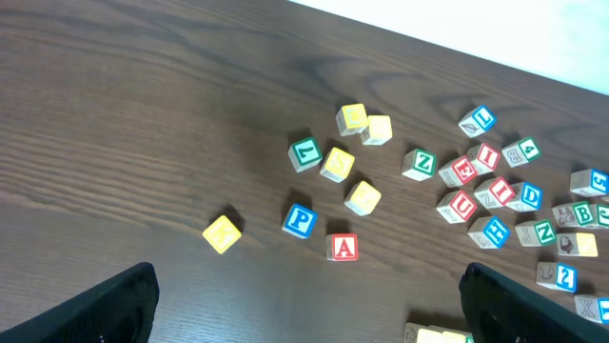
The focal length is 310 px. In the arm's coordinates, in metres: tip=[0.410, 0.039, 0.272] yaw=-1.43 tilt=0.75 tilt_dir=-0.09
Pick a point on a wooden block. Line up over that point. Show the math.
Wooden block: at (458, 206)
Where the gripper would land: (255, 263)
Error right in the image ≈ 0.249 m
Error up in the image ≈ 0.071 m
Image right, in the arm's axes = (cos(yaw), sin(yaw)) = (cos(-1.43), sin(-1.43)) = (0.140, -0.990)
Image up, in the arm's axes = (-sin(yaw), cos(yaw)) = (0.990, 0.140)
Move = error right · image right + error up · image up = 0.249 · (0.140, -0.990) + 0.071 · (0.990, 0.140) = (0.105, -0.237) m
Goal = tip + move = (0.410, 0.039) + (0.105, -0.237) = (0.515, -0.198) m
Length of the move = √(0.105² + (-0.237)²) = 0.259 m
Lined up before the move (within 0.02 m)? 0.259 ≥ 0.02, so no
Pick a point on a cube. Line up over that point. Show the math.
Cube: at (339, 161)
Where the gripper would land: (255, 263)
Error right in the image ≈ 0.093 m
Error up in the image ≈ 0.119 m
Image right, in the arm's axes = (cos(yaw), sin(yaw)) = (cos(-1.43), sin(-1.43)) = (0.140, -0.990)
Image up, in the arm's axes = (-sin(yaw), cos(yaw)) = (0.990, 0.140)
Move = error right · image right + error up · image up = 0.093 · (0.140, -0.990) + 0.119 · (0.990, 0.140) = (0.131, -0.075) m
Goal = tip + move = (0.410, 0.039) + (0.131, -0.075) = (0.541, -0.036) m
Length of the move = √(0.131² + (-0.075)²) = 0.151 m
Lined up before the move (within 0.02 m)? 0.151 ≥ 0.02, so no
